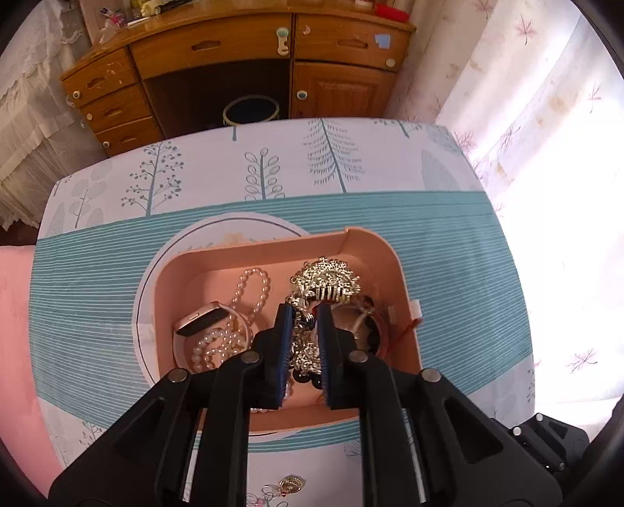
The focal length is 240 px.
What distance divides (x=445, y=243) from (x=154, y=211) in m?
0.31

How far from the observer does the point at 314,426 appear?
0.388 ft

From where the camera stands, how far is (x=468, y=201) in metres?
0.25

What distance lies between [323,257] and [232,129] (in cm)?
19.7

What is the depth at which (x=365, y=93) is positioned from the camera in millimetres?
671

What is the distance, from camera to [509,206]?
34.3 cm

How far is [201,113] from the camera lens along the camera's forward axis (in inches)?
37.39

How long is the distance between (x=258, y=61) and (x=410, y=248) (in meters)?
0.68

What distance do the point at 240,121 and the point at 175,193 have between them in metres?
0.81

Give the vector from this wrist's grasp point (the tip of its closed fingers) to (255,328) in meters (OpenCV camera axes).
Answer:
(-0.040, 0.032, 0.050)

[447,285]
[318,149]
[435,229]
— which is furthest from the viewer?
[318,149]

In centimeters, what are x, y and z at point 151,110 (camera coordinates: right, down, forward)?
(-55.5, -48.2, 63.2)

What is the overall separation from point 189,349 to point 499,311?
31.6cm

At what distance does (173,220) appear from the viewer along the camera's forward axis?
0.21m

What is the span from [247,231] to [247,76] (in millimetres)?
647

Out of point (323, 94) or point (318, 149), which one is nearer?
point (318, 149)

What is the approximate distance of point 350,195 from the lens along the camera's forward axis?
0.24 meters

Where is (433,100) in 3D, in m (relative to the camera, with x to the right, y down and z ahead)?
(0.323, -0.363, 0.461)

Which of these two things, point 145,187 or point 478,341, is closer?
point 478,341

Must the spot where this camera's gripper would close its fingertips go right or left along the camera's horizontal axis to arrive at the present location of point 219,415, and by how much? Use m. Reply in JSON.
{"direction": "left", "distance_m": 0.024}

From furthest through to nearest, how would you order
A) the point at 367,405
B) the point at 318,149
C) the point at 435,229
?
the point at 318,149 > the point at 435,229 > the point at 367,405

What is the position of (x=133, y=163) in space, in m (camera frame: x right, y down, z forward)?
(-0.224, -0.106, 0.240)

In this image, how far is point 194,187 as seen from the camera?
0.23 metres

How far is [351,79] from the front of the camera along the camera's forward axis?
622 mm

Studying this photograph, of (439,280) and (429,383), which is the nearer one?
(429,383)

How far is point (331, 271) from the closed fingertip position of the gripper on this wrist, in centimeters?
6.0

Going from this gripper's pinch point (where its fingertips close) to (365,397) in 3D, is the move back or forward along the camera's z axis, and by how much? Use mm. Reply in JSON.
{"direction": "back", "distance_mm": 68}
